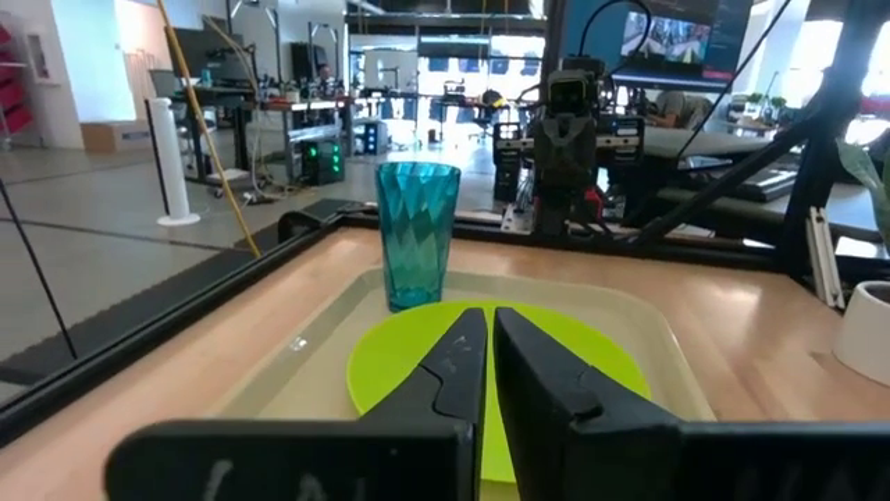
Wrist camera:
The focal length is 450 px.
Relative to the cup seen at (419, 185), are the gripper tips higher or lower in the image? lower
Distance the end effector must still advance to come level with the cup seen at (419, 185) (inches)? 14.0 in
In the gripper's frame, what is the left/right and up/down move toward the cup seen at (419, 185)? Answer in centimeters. left by 4.1 cm, down by 3.5 cm
